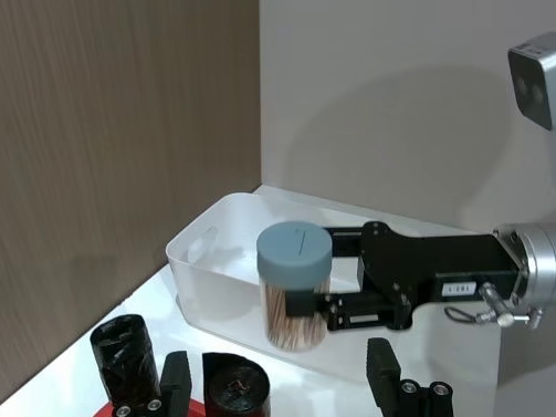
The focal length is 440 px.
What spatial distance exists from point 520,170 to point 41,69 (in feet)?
2.286

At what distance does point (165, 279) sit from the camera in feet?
2.215

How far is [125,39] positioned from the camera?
529 millimetres

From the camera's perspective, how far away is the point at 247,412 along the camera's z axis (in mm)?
298

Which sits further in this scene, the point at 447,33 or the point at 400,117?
the point at 400,117

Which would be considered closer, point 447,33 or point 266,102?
point 447,33

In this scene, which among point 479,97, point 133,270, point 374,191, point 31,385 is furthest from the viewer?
point 374,191

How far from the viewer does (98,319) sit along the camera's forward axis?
23.50 inches

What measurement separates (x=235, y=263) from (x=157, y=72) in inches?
12.25

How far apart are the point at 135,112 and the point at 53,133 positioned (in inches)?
5.02

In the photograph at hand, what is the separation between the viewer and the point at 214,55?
2.311 feet

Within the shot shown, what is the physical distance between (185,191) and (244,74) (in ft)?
0.823

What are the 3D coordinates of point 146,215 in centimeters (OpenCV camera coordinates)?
(-19.6, 1.0, 64.1)

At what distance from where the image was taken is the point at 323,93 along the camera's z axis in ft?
2.654

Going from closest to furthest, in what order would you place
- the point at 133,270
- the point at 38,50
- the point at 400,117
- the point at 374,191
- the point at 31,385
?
the point at 38,50 → the point at 31,385 → the point at 133,270 → the point at 400,117 → the point at 374,191

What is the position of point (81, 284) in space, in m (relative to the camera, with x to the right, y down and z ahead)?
(-0.256, 0.099, 0.552)

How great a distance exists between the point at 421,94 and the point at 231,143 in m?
0.341

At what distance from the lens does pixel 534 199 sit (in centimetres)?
72.5

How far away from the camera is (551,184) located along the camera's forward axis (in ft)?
2.311

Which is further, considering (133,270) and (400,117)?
(400,117)

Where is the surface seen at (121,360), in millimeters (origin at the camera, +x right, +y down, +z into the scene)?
(-127, 122, 343)

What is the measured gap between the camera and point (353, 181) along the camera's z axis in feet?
2.824

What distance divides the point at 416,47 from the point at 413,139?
154mm
